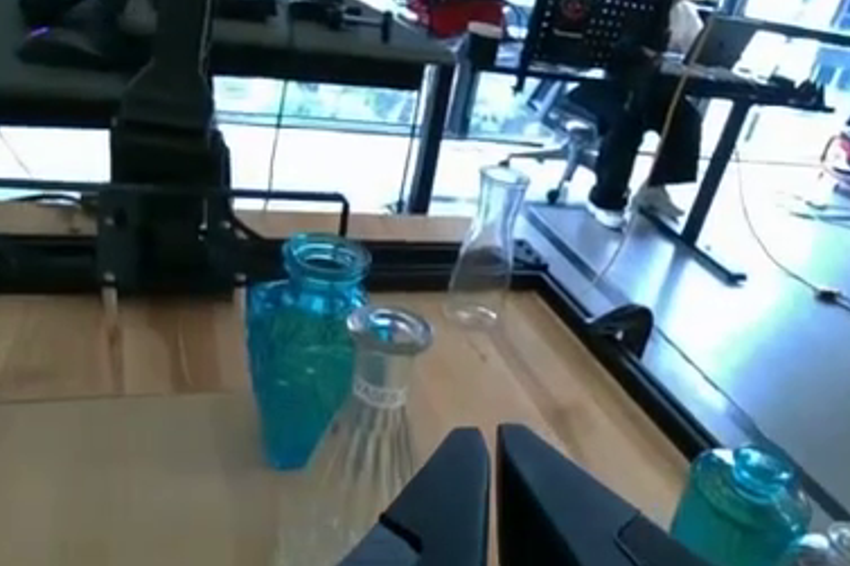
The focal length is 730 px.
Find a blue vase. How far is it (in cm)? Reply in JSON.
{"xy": [298, 307], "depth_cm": 37.3}
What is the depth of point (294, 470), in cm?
42.1
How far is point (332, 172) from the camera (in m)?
3.226
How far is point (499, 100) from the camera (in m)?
3.806
